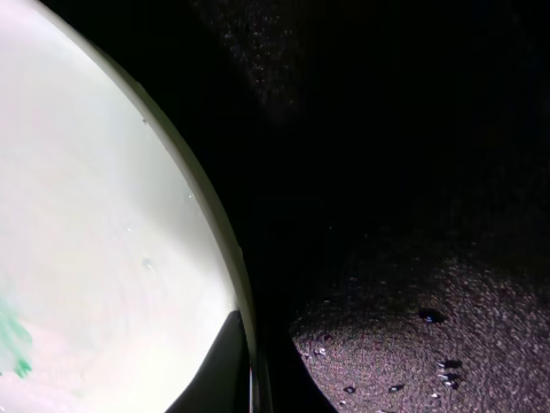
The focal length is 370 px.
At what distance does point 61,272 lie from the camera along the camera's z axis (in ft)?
0.379

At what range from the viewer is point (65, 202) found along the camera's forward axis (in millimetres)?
105

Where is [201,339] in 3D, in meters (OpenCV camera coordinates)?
(-0.022, 0.039, 0.107)

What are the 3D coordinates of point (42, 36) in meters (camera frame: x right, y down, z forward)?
(-0.058, -0.042, 0.088)

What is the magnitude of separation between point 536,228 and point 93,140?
0.104 metres

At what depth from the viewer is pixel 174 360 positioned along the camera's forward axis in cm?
11.4

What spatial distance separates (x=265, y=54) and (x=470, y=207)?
0.054 metres

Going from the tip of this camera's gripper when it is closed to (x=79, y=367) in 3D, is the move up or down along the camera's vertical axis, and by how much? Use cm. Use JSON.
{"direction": "down", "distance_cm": 2.4}

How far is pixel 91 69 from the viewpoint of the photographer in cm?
8.7

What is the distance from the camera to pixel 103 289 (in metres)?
0.113

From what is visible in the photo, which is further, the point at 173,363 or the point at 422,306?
the point at 173,363

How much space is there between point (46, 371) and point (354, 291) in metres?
0.122

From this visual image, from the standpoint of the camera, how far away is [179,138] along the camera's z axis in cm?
8.8

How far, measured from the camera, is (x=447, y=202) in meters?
0.081

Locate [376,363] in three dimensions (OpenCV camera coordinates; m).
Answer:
(0.027, 0.042, 0.101)

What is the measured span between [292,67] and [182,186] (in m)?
0.038

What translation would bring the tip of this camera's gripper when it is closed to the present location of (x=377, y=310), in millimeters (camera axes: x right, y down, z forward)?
(32, -9, 0)

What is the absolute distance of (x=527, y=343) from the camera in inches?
3.47

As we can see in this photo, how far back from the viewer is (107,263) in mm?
108

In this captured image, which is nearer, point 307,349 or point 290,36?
point 290,36

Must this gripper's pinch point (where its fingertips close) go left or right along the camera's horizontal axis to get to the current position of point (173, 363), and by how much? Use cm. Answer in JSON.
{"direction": "left", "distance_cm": 2.5}

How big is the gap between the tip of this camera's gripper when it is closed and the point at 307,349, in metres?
0.020

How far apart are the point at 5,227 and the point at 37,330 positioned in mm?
41

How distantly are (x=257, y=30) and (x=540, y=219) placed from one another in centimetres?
6.9
